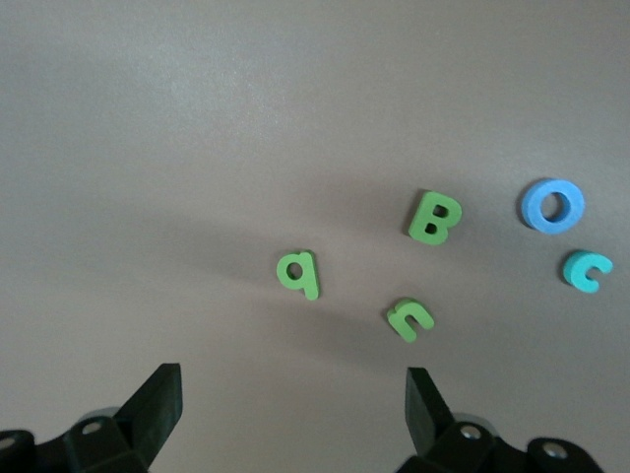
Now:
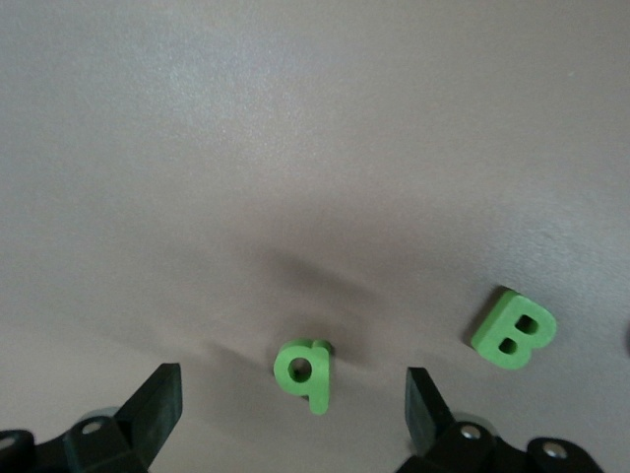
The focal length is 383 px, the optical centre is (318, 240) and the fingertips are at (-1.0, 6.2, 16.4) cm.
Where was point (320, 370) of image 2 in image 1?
[308, 268]
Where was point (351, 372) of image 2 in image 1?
[331, 268]
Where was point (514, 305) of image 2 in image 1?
[429, 200]
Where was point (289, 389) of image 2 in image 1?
[289, 286]
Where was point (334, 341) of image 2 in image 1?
[314, 248]
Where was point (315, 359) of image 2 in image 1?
[303, 261]
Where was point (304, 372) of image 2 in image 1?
[297, 272]
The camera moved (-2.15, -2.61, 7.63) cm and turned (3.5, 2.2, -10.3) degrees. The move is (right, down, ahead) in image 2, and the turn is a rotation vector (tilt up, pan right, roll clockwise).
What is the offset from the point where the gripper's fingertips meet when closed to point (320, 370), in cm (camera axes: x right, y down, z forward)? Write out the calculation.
Same point in image 1: (308, 268)
Lens distortion: small
Without the rotation = (308, 268) rotated by (-3.5, -2.2, 10.3) degrees = (286, 288)
Shift in y = 288 - 370 = -82 px
Pixels from centre = 288 - 240 = 48 px
Depth = (focal length * move down - pixels from centre * move ahead) / shift = (383 * (-2.61) - 48 * 7.63) / (-82) = (-999.63 - 366.24) / (-82) = -1365.87 / (-82) = 16.7 cm
Right of the camera = (x - centre x) * depth / focal length = (320 - 318) * 16.7 / 383 = 0.1 cm
Down from the camera = (y - centre y) * depth / focal length = (370 - 240) * 16.7 / 383 = 5.7 cm
From the fingertips = (right, down, depth) - fingertips = (0.1, 5.7, 16.7) - (-1.0, 6.2, 16.4) = (1.1, -0.5, 0.3) cm
Between the fingers? yes
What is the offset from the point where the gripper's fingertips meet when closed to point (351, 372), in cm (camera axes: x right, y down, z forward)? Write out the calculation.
Same point in image 1: (331, 268)
Lens distortion: small
Without the rotation = (331, 268) rotated by (-3.5, -2.2, 10.3) degrees = (309, 292)
Shift in y = 292 - 372 = -80 px
Pixels from centre = 292 - 240 = 52 px
Depth = (focal length * move down - pixels from centre * move ahead) / shift = (383 * (-2.61) - 52 * 7.63) / (-80) = (-999.63 - 396.76) / (-80) = -1396.39 / (-80) = 17.5 cm
Right of the camera = (x - centre x) * depth / focal length = (351 - 318) * 17.5 / 383 = 1.5 cm
Down from the camera = (y - centre y) * depth / focal length = (372 - 240) * 17.5 / 383 = 6.0 cm
From the fingertips = (right, down, depth) - fingertips = (1.5, 6.0, 17.5) - (-1.0, 6.2, 16.4) = (2.5, -0.2, 1.1) cm
Between the fingers? maybe
